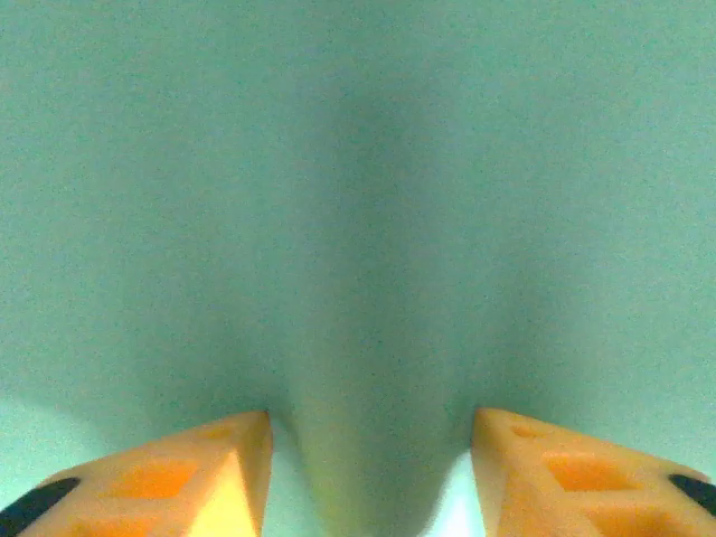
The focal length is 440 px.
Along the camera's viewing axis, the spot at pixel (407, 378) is 3.5 inches out.
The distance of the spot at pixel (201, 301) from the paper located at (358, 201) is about 1.4 inches.
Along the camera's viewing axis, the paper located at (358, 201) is 3.0 inches out.
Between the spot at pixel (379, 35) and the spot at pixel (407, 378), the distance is 2.4 inches.
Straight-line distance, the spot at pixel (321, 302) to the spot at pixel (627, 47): 2.6 inches.
